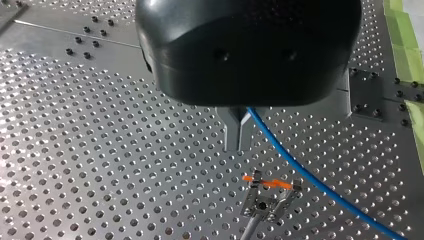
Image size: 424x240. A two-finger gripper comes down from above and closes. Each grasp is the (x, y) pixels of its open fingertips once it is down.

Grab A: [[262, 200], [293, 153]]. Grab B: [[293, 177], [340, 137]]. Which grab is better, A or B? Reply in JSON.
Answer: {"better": "A", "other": "finger_hits_object"}

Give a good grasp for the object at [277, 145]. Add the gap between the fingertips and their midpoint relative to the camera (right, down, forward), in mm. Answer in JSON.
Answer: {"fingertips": [[252, 146], [301, 207]], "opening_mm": 51, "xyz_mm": [39, 30, 199]}

